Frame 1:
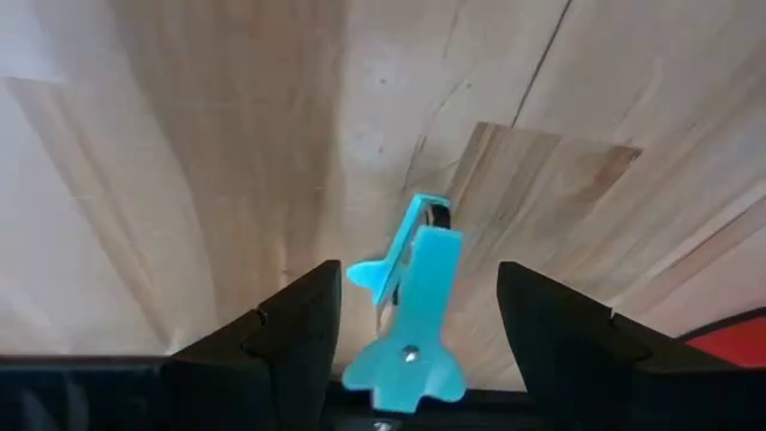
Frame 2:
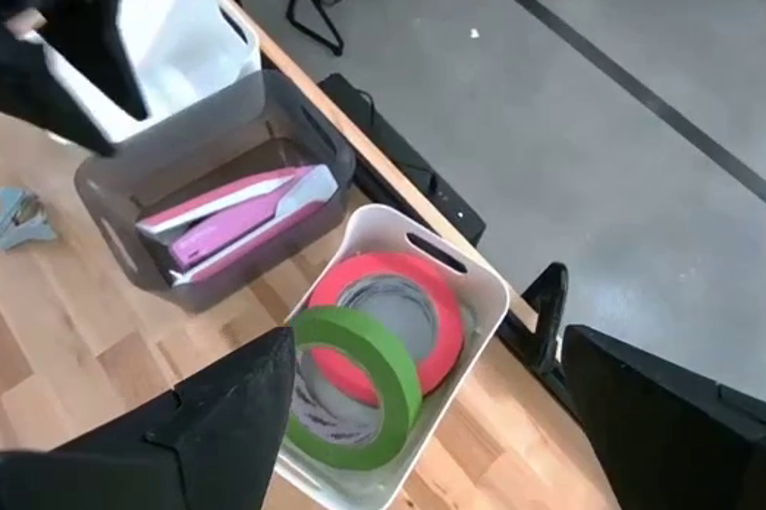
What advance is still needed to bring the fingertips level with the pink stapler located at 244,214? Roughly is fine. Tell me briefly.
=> Close to 31 centimetres.
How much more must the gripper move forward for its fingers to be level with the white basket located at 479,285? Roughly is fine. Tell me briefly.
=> 25 centimetres ahead.
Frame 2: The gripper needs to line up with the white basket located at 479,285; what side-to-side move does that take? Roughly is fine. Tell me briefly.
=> Looks like 6 centimetres to the right.
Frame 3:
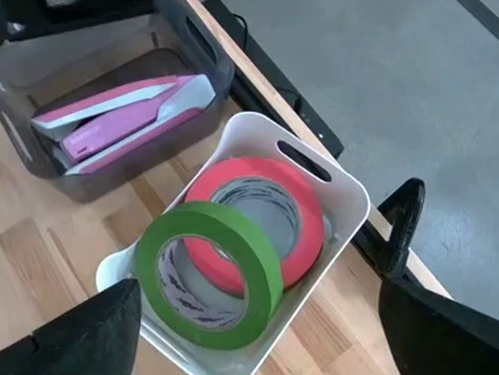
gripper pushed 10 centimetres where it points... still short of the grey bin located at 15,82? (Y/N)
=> Y
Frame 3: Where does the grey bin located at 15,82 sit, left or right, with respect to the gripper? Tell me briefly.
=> The grey bin located at 15,82? left.
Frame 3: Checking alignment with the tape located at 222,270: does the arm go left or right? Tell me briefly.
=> Easy: left.
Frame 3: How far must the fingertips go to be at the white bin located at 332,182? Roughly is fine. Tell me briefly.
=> Estimated at 27 centimetres.
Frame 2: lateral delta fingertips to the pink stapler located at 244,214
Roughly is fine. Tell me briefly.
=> 14 centimetres to the left.
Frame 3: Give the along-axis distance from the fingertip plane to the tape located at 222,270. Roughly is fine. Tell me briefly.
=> Roughly 21 centimetres ahead of the tips.
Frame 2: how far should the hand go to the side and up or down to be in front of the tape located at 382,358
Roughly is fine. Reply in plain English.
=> Needs 2 centimetres to the left and 11 centimetres down to point at the tape located at 382,358.
